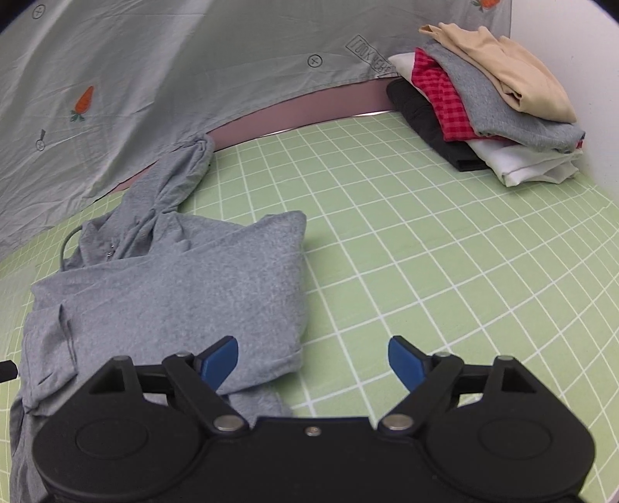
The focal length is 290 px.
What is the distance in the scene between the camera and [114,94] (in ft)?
1.116

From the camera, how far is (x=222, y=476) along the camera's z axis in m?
0.040

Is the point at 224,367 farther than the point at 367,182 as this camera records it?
No

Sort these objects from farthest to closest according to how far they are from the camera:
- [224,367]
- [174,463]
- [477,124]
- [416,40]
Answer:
[416,40]
[477,124]
[224,367]
[174,463]

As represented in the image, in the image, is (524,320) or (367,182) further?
(367,182)

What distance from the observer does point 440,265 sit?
26.2 centimetres

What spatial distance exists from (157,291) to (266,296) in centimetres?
11.2

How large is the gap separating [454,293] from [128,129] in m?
0.561

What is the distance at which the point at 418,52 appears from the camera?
14.22 inches

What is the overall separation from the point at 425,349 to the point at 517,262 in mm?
150

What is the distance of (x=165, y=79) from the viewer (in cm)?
36.0

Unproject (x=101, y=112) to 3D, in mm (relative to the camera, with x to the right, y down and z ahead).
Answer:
(-383, -280, 351)

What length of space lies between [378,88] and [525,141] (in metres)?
0.338

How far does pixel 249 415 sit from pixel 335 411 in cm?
6.1

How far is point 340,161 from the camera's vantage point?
0.405m

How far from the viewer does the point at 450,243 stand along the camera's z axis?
27.9cm

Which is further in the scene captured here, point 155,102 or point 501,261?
point 155,102

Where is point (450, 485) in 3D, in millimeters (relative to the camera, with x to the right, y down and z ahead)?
(24, 38, 36)

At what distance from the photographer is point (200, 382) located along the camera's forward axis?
7.2cm

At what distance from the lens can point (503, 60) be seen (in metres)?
0.268

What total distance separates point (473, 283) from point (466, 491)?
0.802 feet

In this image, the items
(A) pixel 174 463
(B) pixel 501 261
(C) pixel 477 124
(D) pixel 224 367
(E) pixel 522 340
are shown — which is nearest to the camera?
(A) pixel 174 463

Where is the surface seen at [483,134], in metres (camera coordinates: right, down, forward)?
(0.225, -0.181, 0.311)
